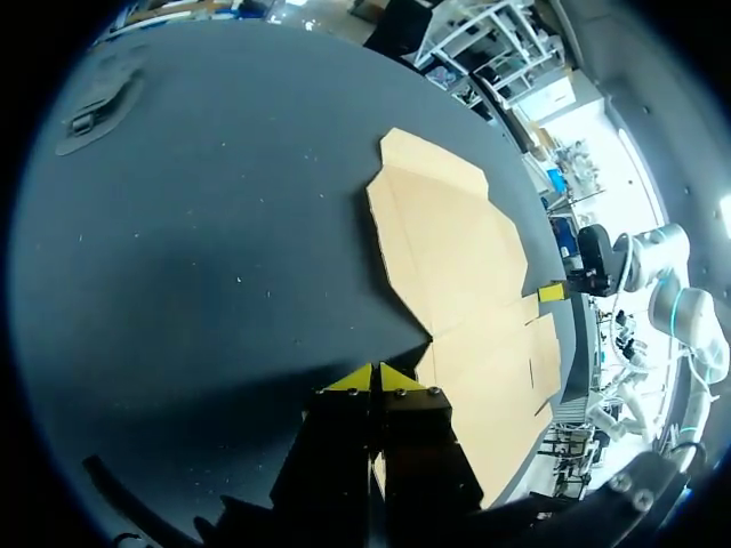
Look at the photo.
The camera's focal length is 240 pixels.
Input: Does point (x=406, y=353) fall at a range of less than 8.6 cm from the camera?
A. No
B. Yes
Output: A
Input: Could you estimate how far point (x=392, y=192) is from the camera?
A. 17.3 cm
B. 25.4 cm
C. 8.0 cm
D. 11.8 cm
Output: A
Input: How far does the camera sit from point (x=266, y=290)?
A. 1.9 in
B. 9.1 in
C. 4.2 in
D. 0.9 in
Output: C
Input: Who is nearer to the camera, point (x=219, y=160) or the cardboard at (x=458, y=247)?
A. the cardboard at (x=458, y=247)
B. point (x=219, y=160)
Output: B
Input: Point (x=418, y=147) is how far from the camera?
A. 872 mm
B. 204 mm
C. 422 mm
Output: B
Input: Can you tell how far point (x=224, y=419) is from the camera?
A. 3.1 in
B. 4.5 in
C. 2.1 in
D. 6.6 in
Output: A
